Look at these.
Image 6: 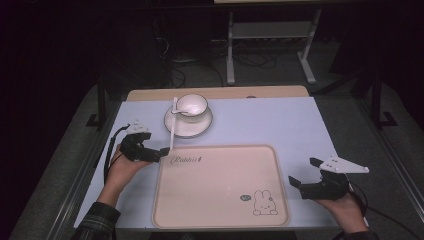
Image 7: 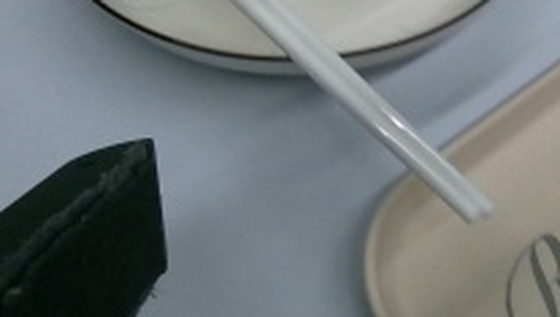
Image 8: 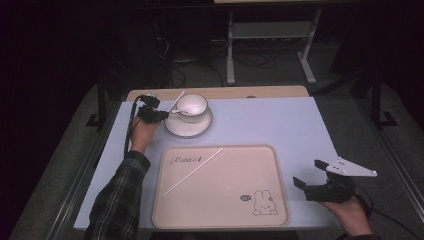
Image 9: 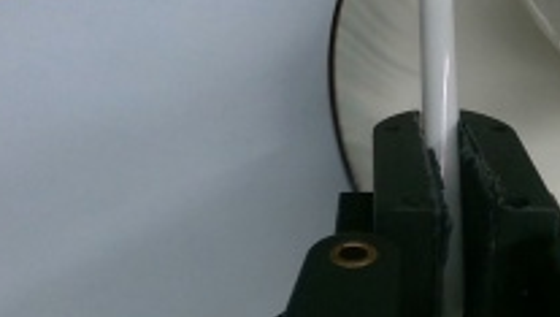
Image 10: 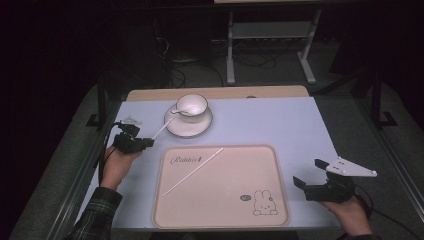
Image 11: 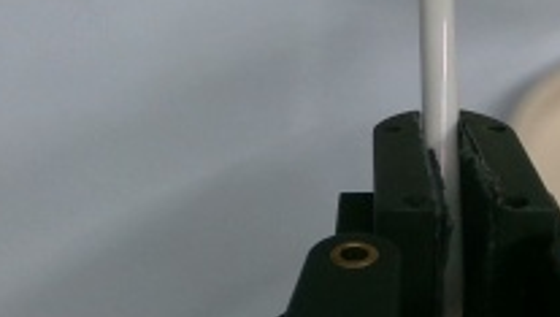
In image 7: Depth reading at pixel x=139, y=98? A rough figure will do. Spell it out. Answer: Twenty-one centimetres
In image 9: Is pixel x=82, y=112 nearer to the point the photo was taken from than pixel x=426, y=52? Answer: Nope
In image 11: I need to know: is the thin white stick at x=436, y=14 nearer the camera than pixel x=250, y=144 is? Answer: Yep
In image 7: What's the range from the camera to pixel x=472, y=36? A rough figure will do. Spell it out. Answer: Twenty-two centimetres
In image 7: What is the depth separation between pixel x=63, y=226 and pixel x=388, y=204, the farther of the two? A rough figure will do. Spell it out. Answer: Ten centimetres
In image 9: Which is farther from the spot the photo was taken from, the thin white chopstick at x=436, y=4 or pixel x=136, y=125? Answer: Pixel x=136, y=125
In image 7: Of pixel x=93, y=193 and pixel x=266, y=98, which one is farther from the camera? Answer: Pixel x=266, y=98
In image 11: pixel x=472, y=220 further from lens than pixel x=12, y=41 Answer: Nope
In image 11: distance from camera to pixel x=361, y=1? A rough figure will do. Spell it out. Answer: Nineteen centimetres
